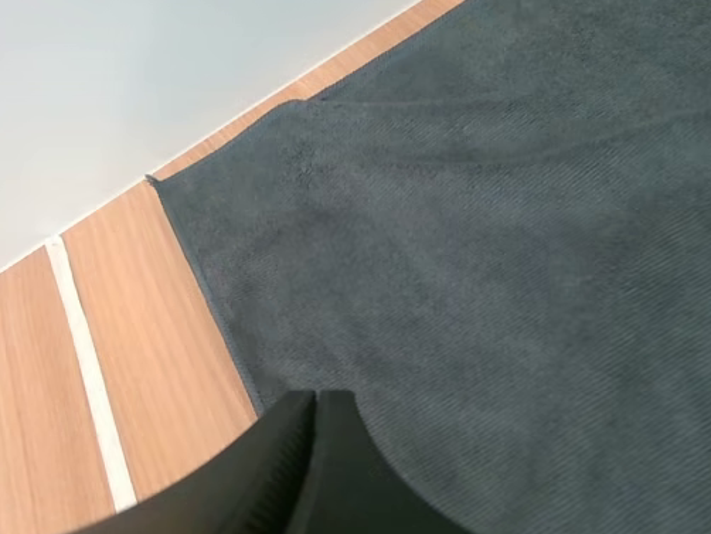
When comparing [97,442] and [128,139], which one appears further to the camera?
[128,139]

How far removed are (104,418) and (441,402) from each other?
0.19 metres

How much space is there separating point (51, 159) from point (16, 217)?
0.170 feet

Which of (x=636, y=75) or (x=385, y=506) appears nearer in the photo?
(x=385, y=506)

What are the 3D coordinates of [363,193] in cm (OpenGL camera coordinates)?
(0.5, 4.3, -32.2)

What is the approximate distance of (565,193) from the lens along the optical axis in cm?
28.3

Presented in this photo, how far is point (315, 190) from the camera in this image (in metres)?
0.33

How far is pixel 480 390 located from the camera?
24.8 centimetres

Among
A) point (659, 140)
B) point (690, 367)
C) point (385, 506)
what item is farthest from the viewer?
point (659, 140)

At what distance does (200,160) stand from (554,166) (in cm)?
23.2

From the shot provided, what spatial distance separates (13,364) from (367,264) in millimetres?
237

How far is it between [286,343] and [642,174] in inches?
8.02

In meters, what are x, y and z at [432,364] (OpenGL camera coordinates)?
(0.037, -0.047, -0.260)

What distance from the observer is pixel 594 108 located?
0.30 m

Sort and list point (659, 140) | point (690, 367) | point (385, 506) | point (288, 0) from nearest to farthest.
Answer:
point (385, 506)
point (690, 367)
point (659, 140)
point (288, 0)

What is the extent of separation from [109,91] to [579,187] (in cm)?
27.7

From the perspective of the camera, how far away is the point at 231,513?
2.50 inches

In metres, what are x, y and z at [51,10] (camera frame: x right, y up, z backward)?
(-0.156, 0.132, -0.289)

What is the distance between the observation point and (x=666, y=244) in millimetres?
255

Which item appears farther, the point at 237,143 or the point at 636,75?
the point at 237,143

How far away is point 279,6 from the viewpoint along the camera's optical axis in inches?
13.58

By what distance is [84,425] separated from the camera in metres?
0.32

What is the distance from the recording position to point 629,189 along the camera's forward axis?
0.901 ft
